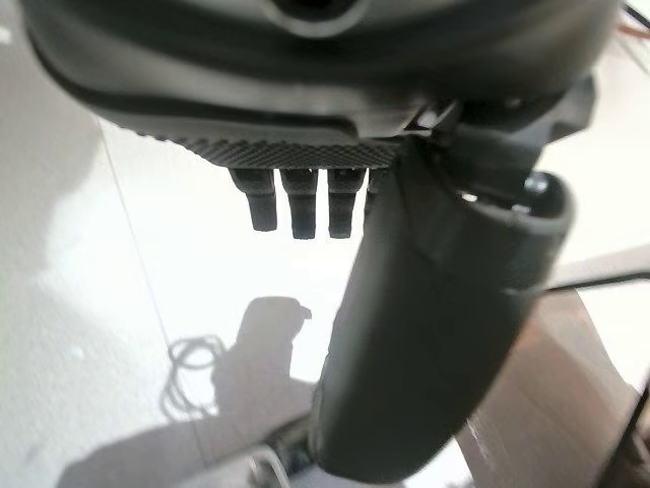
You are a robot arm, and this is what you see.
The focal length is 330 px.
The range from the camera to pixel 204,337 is 0.514 m.
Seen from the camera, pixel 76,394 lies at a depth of 0.454 m.
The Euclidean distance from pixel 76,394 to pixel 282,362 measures 0.283 m.
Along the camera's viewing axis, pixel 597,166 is 0.821 m out.
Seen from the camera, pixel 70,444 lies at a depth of 0.430 m.
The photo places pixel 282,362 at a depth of 0.516 m.
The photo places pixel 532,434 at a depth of 0.503 m.
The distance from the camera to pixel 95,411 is 0.450 m.
